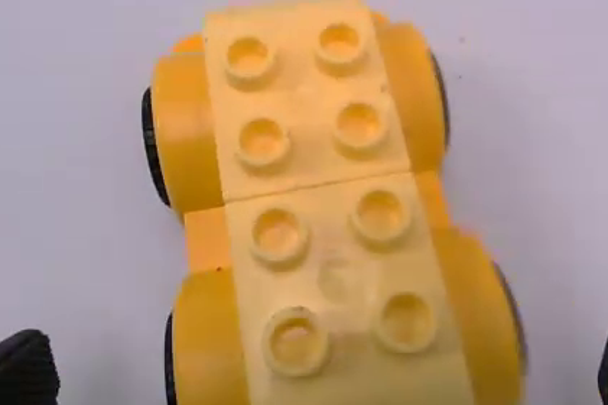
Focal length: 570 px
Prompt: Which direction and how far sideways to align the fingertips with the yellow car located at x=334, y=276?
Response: Should be 0.001 m right.

